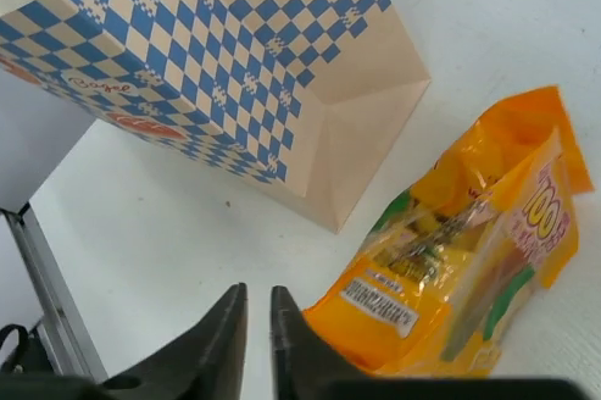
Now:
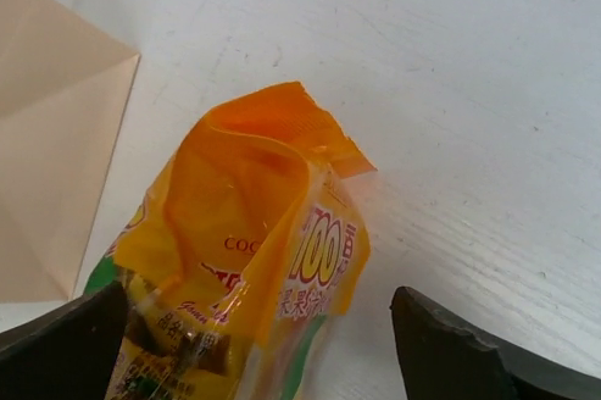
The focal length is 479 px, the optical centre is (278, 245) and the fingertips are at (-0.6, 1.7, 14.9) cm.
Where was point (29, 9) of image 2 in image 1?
[394, 38]
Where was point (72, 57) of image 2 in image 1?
[397, 71]
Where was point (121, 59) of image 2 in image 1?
[420, 79]
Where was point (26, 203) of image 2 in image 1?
[340, 157]
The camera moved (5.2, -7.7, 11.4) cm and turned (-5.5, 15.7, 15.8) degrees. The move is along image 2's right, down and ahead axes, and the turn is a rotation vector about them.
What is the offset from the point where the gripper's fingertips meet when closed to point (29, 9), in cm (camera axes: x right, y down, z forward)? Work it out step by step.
In image 1: (394, 38)
Lens distortion: small
Without the rotation = (394, 38) rotated by (5.5, -15.7, -15.8) degrees = (195, -23)
Disparity in x = 195 - 29 = 166 px
Pixels from centre = 195 - 278 = -83 px
Depth = (focal length * move right - pixels from centre * move ahead) / disparity = (479 * 5.2 - (-83) * 11.4) / 166 = (2490.8 - (-946.2)) / 166 = 3437 / 166 = 20.7 cm
Right of the camera ~ -10.9 cm
Down from the camera ~ -10.3 cm
Offset = (right, down, depth) - fingertips = (-10.9, -10.3, 20.7) - (-0.6, 1.7, 14.9) = (-10.3, -12.0, 5.8) cm
Between the fingers? no
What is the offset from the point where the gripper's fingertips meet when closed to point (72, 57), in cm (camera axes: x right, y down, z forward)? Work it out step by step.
In image 1: (397, 71)
Lens distortion: small
Without the rotation = (397, 71) rotated by (5.5, -15.7, -15.8) degrees = (208, 12)
Disparity in x = 208 - 72 = 136 px
Pixels from centre = 208 - 278 = -70 px
Depth = (focal length * move right - pixels from centre * move ahead) / disparity = (479 * 5.2 - (-70) * 11.4) / 136 = (2490.8 - (-798)) / 136 = 3288.8 / 136 = 24.2 cm
Right of the camera = (x - centre x) * depth / focal length = (72 - 278) * 24.2 / 479 = -10.4 cm
Down from the camera = (y - centre y) * depth / focal length = (57 - 245) * 24.2 / 479 = -9.5 cm
Offset = (right, down, depth) - fingertips = (-10.4, -9.5, 24.2) - (-0.6, 1.7, 14.9) = (-9.8, -11.2, 9.3) cm
Between the fingers? no
